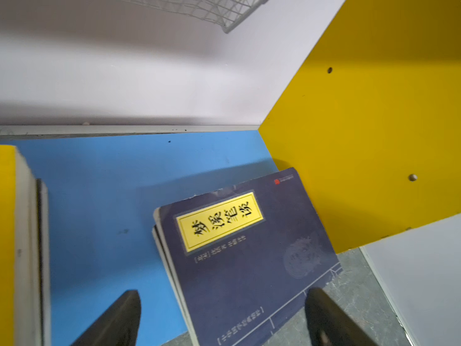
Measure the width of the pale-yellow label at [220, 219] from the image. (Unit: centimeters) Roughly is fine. Approx. 3 centimeters
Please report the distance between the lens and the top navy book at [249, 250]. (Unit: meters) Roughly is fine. Approx. 0.21 meters
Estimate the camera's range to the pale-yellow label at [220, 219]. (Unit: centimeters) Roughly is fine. Approx. 21 centimeters
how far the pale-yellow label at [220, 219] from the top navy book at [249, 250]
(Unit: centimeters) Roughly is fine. Approx. 4 centimeters
